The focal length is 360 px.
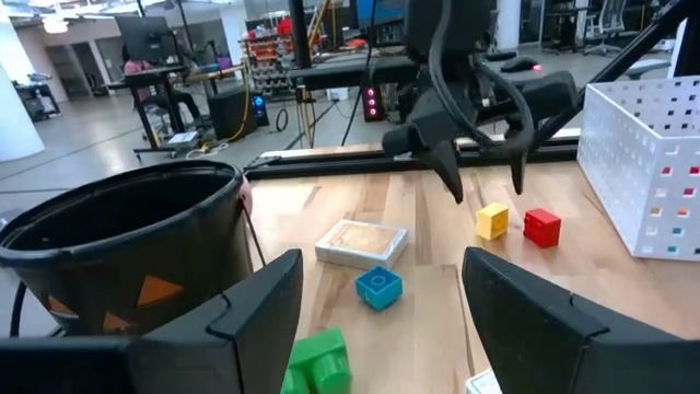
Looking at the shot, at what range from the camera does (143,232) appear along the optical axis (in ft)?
0.750

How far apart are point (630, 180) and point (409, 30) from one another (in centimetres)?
27.6

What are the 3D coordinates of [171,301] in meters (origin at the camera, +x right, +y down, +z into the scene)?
(-0.133, 0.074, 0.258)

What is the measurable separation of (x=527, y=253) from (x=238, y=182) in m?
0.305

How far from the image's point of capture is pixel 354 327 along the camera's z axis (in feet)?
1.038

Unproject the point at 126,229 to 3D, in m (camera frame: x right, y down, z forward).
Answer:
(-0.231, 0.029, 0.358)

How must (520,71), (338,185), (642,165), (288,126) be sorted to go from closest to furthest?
(642,165), (338,185), (520,71), (288,126)

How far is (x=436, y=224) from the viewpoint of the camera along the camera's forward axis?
0.457 meters

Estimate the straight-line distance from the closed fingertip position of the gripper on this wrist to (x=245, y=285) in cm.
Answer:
4.6

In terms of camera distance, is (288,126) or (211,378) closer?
(211,378)

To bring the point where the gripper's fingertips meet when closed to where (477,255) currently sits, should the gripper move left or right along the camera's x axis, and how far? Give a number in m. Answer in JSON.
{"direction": "right", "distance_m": 0.024}

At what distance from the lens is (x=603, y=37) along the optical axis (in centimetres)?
481.4

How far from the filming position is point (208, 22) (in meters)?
4.731

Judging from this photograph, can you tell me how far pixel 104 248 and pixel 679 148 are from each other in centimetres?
44.2

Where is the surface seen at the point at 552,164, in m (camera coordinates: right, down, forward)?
(0.329, -0.059, 0.581)

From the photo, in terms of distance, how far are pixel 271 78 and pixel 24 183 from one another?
3.095m

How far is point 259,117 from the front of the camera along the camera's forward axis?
486.5cm

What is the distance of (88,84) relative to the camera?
5122mm

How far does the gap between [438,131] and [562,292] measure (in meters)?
0.248

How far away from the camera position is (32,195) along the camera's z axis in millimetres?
3154

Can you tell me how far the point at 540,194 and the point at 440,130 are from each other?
10.64 inches

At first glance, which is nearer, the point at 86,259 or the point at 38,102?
the point at 86,259

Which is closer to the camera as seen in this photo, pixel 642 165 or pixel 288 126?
pixel 642 165

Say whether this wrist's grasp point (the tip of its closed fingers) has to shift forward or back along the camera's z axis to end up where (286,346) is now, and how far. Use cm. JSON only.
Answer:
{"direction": "back", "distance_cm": 2.2}

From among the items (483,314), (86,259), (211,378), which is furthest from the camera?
(86,259)

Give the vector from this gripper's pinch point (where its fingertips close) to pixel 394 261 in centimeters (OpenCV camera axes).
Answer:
(3.5, 4.8, 28.3)

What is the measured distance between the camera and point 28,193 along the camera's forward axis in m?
3.203
